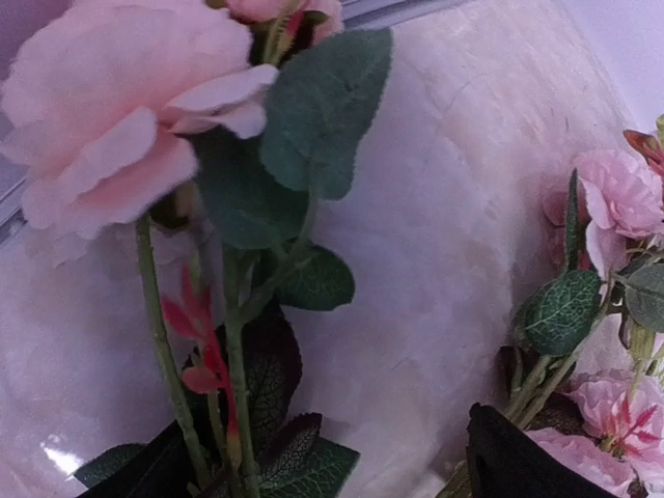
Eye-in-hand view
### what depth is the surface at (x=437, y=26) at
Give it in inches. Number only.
5.9

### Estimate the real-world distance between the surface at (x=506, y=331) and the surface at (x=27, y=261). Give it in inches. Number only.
6.9

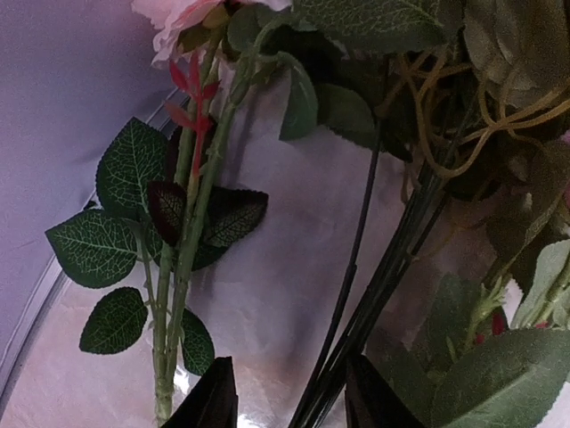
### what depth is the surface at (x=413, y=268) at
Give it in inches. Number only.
4.7

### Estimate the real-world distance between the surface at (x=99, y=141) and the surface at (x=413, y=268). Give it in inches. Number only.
6.2

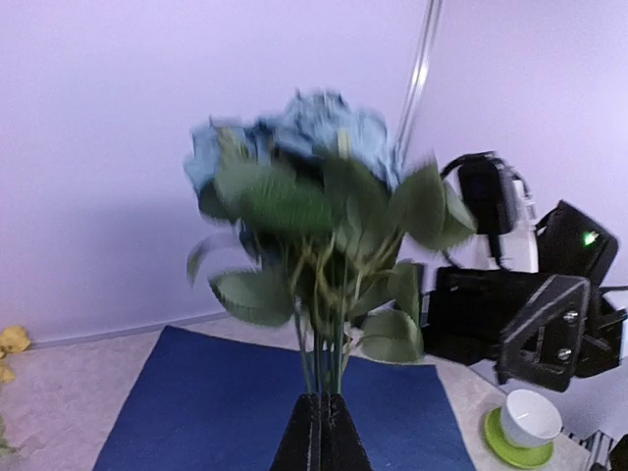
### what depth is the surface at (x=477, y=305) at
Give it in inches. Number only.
8.3

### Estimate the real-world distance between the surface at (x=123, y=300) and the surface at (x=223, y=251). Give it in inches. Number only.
8.3

